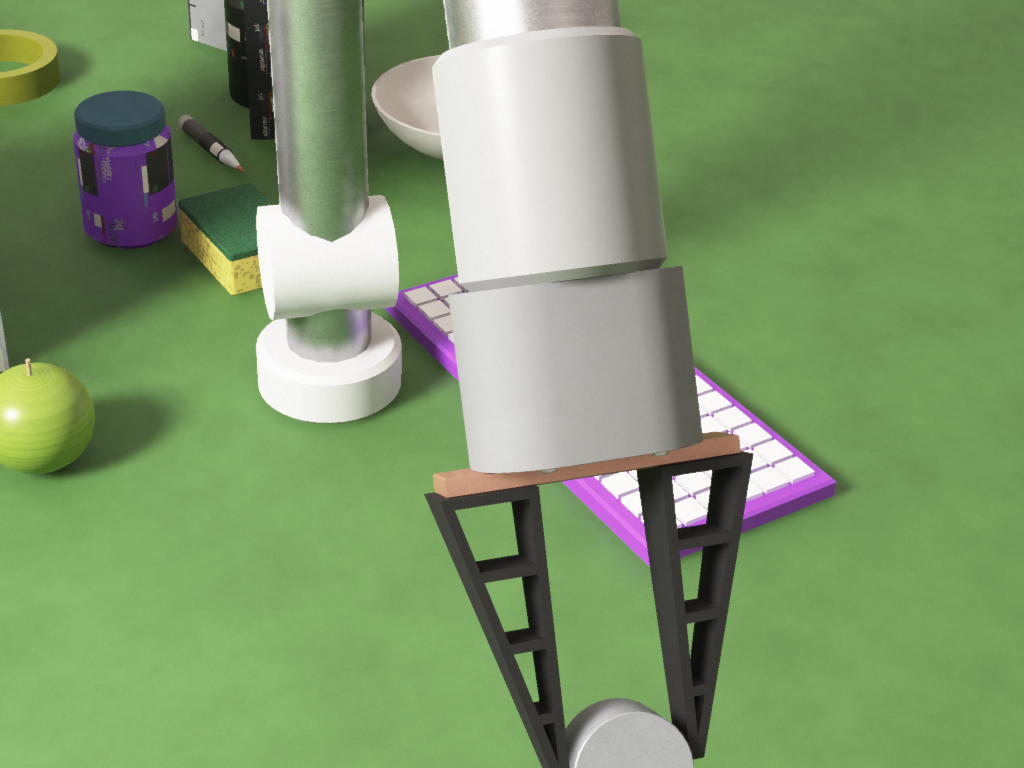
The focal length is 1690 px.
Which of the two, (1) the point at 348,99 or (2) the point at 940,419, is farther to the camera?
(2) the point at 940,419

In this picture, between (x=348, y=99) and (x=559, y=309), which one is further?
(x=348, y=99)

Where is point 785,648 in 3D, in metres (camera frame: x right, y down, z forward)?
(0.141, 0.136, 0.873)

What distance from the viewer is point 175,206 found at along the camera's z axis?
46.71 inches

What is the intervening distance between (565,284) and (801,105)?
0.979 meters

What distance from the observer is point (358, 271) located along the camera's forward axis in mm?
971

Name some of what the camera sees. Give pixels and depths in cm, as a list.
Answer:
- sponge [225, 234]: 113.3 cm
- marker [208, 141]: 129.0 cm

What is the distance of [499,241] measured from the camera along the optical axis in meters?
0.481

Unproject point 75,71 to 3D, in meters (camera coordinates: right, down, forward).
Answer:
(-0.364, -0.260, 1.410)

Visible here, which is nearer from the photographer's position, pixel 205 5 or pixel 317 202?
pixel 317 202

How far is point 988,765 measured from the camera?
812 mm

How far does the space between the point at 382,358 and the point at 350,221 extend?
0.306ft

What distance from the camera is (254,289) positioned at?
1136 mm

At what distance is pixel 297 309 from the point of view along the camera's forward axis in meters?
0.977

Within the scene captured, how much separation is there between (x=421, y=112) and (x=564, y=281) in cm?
89.3

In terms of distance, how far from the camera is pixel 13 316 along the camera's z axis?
110.1 cm

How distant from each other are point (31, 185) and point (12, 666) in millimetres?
508

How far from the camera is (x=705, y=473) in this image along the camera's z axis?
0.968 metres
